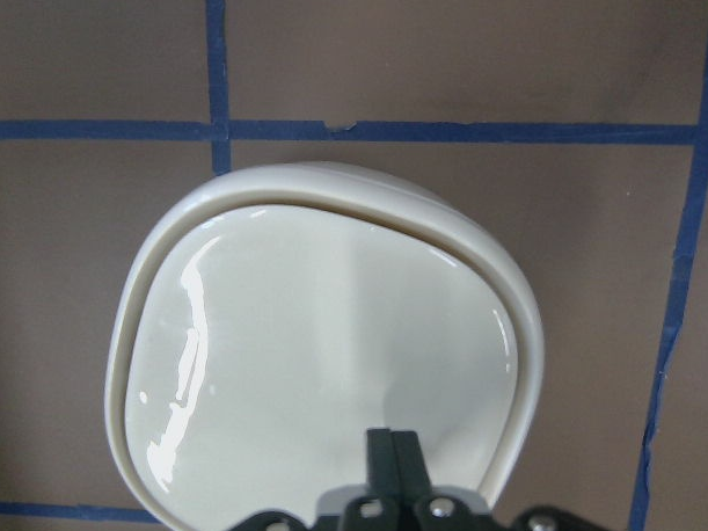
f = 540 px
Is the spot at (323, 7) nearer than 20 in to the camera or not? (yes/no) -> yes
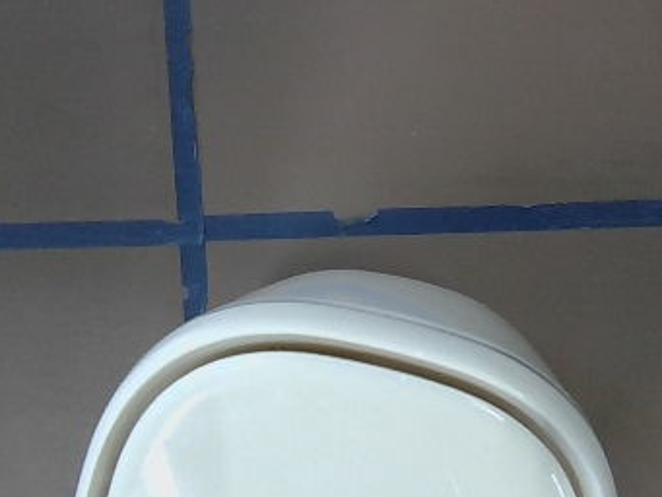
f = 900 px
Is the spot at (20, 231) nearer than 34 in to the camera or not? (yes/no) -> yes
